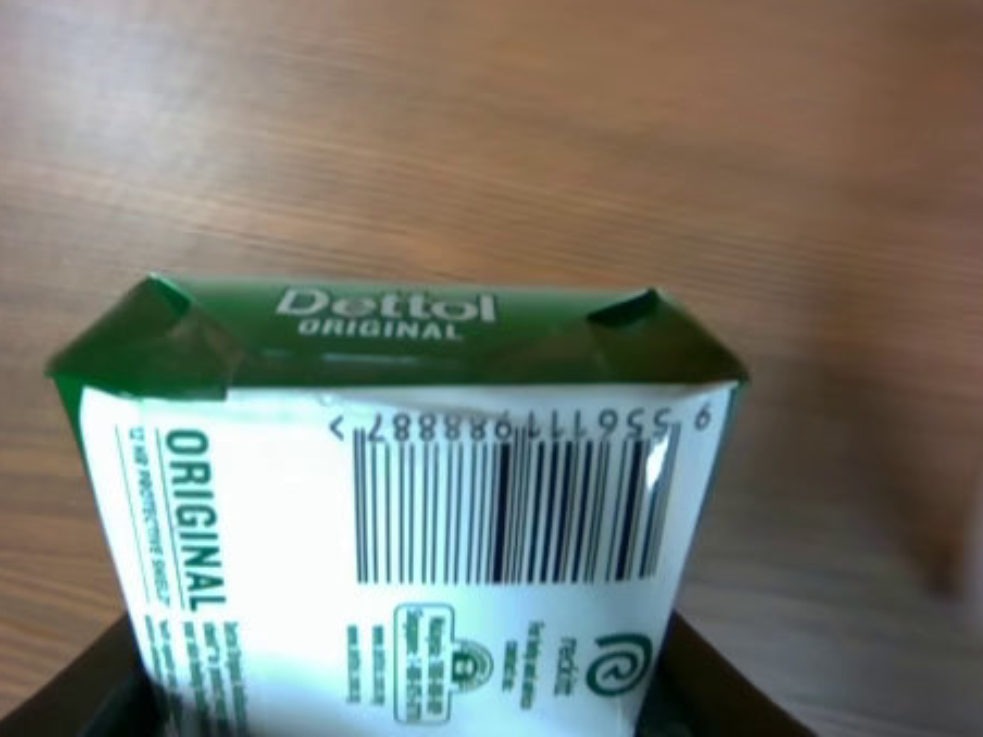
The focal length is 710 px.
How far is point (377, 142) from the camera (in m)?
0.208
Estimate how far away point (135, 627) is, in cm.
6.2
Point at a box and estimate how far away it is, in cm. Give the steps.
Location: (403, 461)
Endpoints: (99, 503), (697, 520)
Apparent size = sqrt((697 - 99)^2 + (520 - 503)^2) = 598 px
Actual size: about 4.9 cm
Distance from the camera = focal length * actual size / apparent size = 710 * 4.9 / 598 = 5.8 cm
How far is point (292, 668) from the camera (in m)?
0.064
